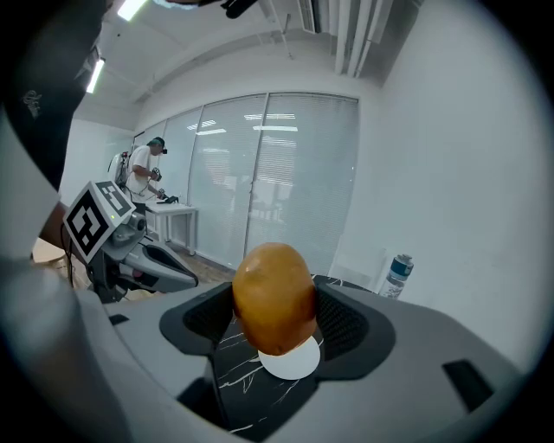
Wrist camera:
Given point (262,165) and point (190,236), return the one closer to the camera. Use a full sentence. Comparing how far point (262,165) and point (190,236) are from the camera, the nearer is point (262,165).
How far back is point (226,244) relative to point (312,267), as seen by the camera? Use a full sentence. From the viewpoint, point (226,244) is farther than point (312,267) by approximately 0.8 feet.
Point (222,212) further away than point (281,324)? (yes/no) yes
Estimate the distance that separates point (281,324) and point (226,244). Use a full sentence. Between point (281,324) and point (226,244), the distance is 5.8 feet.
